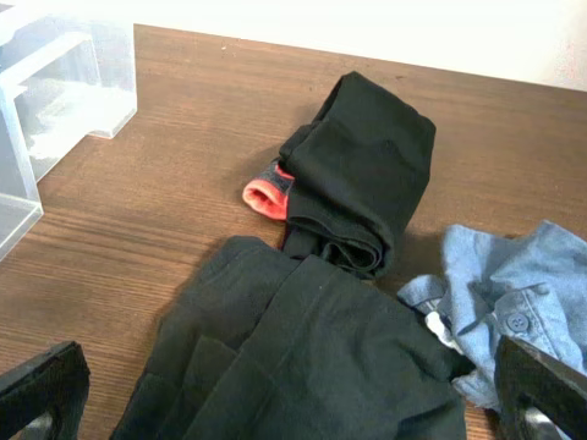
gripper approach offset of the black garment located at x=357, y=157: 21.9 cm
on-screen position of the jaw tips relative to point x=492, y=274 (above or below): below
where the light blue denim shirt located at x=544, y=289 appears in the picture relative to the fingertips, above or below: above
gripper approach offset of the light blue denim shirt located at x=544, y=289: 10.0 cm
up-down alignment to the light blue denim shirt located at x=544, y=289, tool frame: 4.7 cm down
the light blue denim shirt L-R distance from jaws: 13.9 cm to the right
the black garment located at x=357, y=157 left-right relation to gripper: right
